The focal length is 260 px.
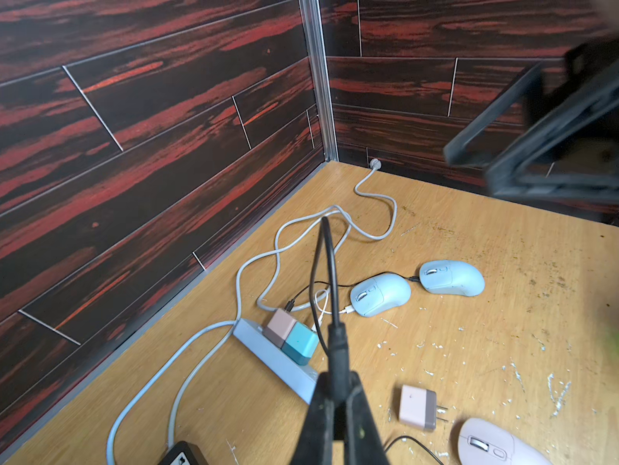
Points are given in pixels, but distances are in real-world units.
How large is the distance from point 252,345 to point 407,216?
0.408 m

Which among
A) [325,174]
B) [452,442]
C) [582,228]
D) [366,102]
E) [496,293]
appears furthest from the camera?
[325,174]

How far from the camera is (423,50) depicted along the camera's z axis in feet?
1.740

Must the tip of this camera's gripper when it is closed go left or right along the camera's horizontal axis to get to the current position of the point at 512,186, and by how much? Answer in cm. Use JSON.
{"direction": "right", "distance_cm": 8.8}

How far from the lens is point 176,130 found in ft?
1.598

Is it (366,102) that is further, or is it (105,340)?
(366,102)

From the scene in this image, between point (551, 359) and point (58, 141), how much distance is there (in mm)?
727

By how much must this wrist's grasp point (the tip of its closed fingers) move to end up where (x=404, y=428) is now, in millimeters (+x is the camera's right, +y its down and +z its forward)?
(114, 186, 231)

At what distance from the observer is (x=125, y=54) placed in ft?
1.335

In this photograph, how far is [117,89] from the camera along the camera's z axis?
41.1 centimetres

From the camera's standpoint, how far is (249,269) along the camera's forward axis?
0.567 metres

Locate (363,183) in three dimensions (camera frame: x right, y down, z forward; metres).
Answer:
(0.150, -0.125, 0.697)

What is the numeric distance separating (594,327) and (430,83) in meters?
0.512

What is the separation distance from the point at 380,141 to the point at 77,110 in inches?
24.28

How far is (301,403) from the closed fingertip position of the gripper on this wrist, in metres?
0.331

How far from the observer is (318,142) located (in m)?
0.817

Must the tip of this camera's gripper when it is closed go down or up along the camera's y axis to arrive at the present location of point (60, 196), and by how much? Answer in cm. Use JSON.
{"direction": "up", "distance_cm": 9.8}

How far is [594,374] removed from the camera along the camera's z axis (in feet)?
1.020

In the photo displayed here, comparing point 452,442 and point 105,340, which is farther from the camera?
point 105,340

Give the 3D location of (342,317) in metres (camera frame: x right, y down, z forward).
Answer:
(0.060, 0.139, 0.452)

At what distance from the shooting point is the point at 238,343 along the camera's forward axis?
0.457 m

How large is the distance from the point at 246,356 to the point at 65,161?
36.6 centimetres

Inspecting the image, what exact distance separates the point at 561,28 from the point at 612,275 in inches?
15.36

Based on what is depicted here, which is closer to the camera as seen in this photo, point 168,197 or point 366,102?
point 168,197

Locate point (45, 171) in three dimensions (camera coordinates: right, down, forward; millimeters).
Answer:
(-344, -74, 378)

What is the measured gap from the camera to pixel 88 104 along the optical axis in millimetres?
393

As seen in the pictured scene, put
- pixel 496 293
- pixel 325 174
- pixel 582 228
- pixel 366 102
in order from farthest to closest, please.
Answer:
pixel 325 174 → pixel 366 102 → pixel 582 228 → pixel 496 293
